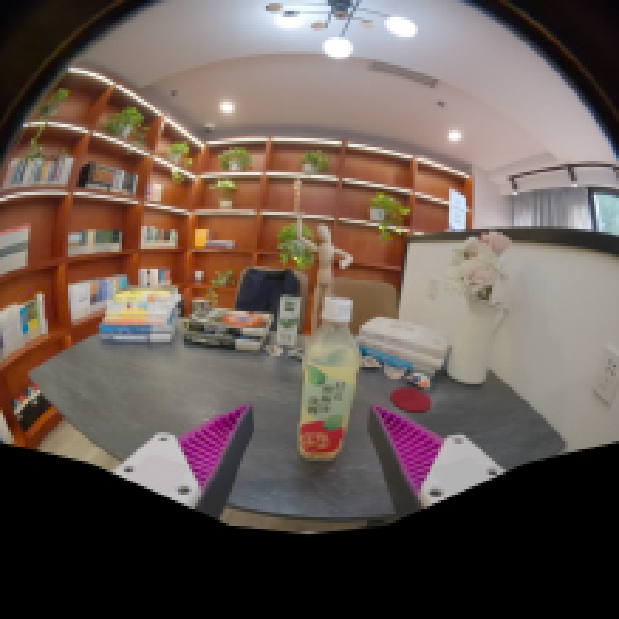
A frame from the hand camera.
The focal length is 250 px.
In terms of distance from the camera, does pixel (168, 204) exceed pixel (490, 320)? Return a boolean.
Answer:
True
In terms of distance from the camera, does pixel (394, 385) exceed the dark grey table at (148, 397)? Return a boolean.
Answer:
True
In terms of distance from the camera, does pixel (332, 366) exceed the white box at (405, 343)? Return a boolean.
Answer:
False
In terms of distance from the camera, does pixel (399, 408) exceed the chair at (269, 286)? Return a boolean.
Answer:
False
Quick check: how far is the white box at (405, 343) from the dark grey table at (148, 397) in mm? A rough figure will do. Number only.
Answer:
581
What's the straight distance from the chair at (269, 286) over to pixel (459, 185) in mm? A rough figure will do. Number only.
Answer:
2667
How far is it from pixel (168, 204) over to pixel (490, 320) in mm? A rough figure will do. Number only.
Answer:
2677
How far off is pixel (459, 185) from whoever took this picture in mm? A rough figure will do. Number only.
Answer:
2301
